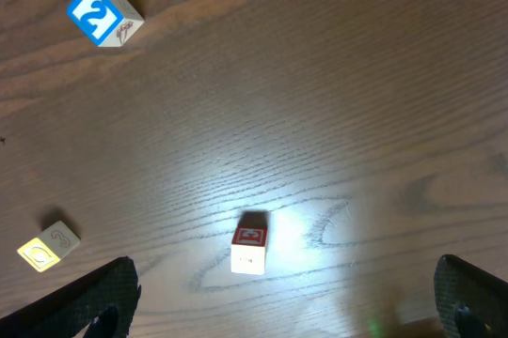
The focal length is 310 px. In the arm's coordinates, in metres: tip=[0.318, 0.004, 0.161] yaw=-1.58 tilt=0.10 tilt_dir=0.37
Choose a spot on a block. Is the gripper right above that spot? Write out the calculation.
Block: at (46, 249)
Where the gripper would land: (289, 141)
Error right in the picture ≈ -0.221 m
Error up in the picture ≈ -0.100 m
Picture right, in the arm's axes = (cos(yaw), sin(yaw)) = (cos(-1.58), sin(-1.58)) = (-0.009, -1.000)
Picture up, in the arm's axes = (-sin(yaw), cos(yaw)) = (1.000, -0.009)
Move = error right × picture right + error up × picture up = -0.221 × (-0.009, -1.000) + (-0.100) × (1.000, -0.009) = (-0.098, 0.222) m
New position = tip + move = (0.318, 0.004) + (-0.098, 0.222) = (0.220, 0.226) m
Distance to move = √((-0.098)² + 0.222²) = 0.243 m
Lined up (within 0.02 m)? 0.243 ≥ 0.02, so no
